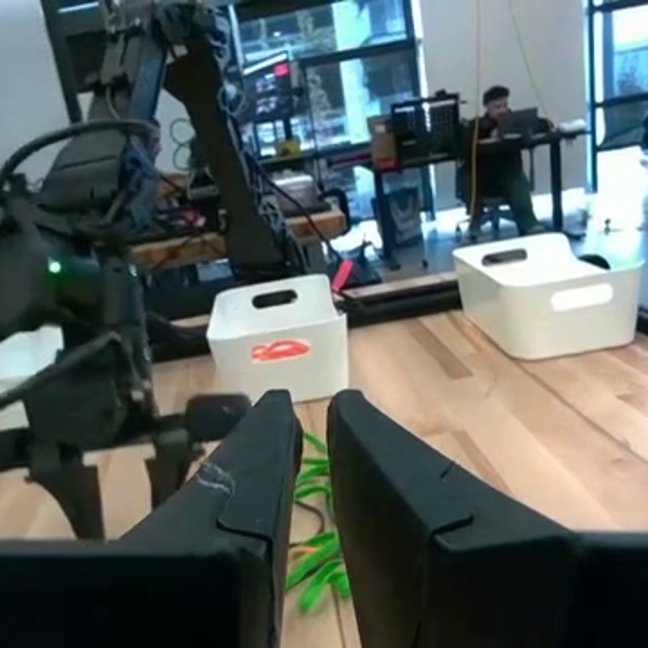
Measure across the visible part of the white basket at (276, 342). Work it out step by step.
True size ≈ 12.8 cm
Edges: (212, 355), (347, 331)
Apparent size = √((347 - 212)² + (355 - 331)²) = 137 px
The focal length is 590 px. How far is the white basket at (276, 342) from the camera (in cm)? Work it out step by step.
Distance from the camera = focal length · true size / apparent size = 590 · 12.8 / 137 = 55.1 cm
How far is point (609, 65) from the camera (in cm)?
382.9
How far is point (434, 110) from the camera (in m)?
3.45
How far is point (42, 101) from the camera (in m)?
3.43
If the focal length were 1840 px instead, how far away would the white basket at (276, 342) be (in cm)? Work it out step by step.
Distance from the camera = focal length · true size / apparent size = 1840 · 12.8 / 137 = 171.9 cm
